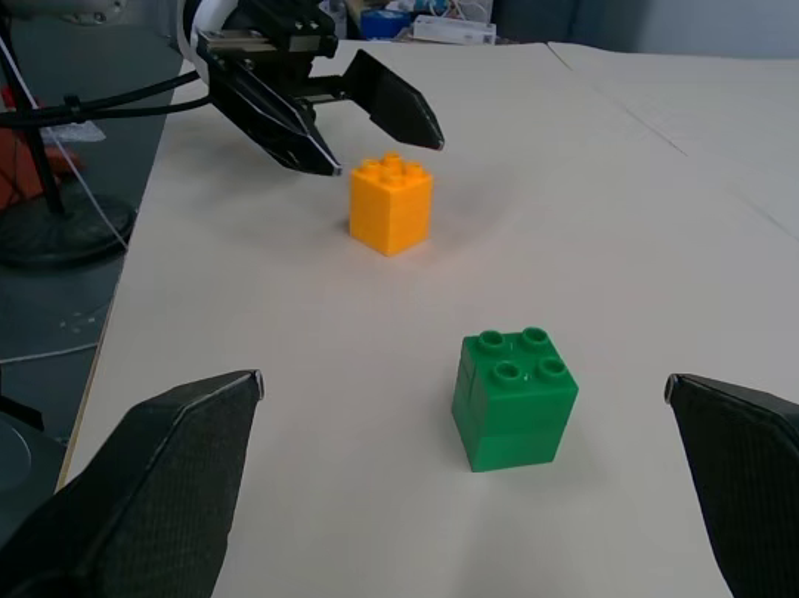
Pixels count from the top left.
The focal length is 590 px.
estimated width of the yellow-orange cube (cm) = 3.9
